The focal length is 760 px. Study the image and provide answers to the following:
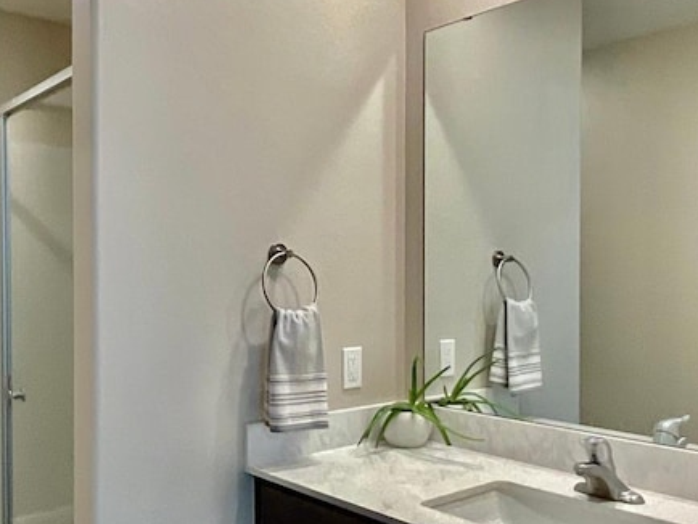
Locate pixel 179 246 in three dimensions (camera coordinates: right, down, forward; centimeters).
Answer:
(-40, -4, 177)

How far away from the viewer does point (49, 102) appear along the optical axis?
7.15ft

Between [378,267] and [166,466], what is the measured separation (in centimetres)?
82

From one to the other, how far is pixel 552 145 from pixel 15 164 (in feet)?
5.40

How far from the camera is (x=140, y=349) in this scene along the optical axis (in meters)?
1.70

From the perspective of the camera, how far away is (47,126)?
222 centimetres

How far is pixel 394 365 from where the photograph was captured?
224 cm

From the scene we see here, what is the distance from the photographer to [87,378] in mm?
1653

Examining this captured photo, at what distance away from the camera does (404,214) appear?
88.6 inches

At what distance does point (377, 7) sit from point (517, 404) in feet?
3.87

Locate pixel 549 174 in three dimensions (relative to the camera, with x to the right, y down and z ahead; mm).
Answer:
(529, -232, 2066)

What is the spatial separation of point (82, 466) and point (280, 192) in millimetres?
828

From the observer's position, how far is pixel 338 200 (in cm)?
209

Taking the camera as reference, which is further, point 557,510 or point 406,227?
point 406,227

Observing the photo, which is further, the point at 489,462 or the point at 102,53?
the point at 489,462

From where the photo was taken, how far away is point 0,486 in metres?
2.49

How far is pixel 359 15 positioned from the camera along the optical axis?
2.16m

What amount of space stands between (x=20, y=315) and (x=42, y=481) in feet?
1.75

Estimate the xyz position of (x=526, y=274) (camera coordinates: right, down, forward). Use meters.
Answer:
(0.48, 0.03, 2.10)

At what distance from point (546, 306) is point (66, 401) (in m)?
1.37

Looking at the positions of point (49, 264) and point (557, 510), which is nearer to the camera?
point (557, 510)
